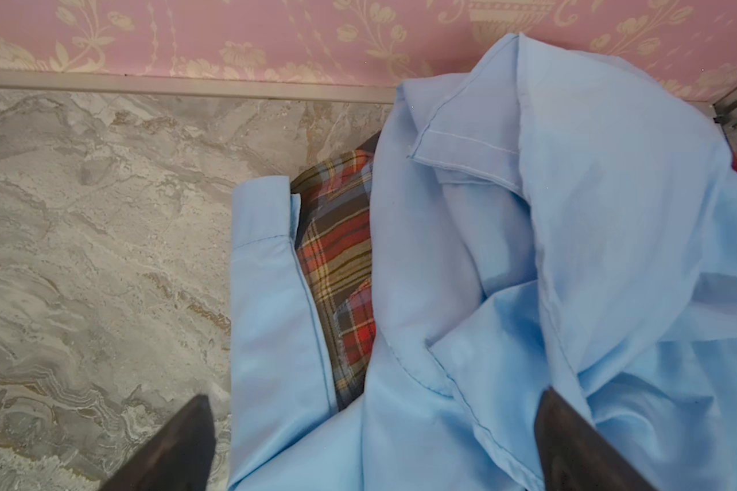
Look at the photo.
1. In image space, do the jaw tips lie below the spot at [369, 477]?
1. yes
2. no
2. no
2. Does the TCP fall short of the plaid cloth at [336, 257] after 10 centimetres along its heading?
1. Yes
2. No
1. Yes
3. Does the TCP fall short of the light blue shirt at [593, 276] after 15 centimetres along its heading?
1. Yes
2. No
2. No
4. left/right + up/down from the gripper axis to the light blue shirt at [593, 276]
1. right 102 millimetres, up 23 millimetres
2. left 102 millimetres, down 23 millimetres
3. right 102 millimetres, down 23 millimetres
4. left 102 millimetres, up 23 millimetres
3. right 102 millimetres, down 23 millimetres
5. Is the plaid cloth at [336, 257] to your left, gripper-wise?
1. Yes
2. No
1. Yes
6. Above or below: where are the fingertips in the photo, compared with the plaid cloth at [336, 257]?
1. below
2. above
1. below
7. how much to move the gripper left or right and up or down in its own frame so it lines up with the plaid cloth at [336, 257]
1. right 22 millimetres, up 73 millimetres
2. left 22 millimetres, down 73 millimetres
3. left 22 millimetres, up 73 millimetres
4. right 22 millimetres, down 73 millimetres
2. left 22 millimetres, down 73 millimetres
